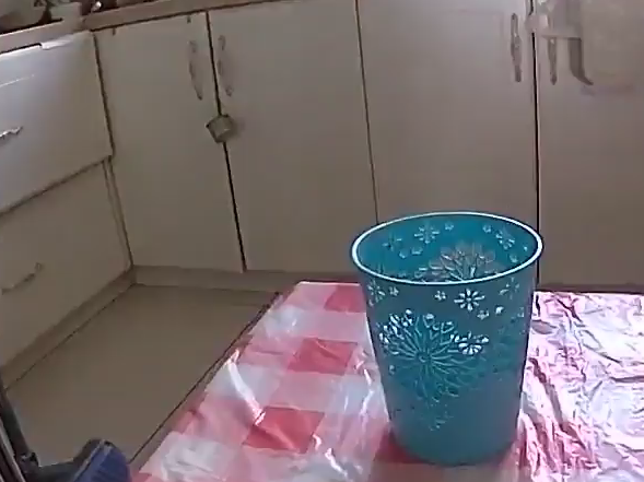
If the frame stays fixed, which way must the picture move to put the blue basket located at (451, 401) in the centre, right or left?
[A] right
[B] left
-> [B] left
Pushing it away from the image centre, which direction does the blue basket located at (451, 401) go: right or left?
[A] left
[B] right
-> [B] right
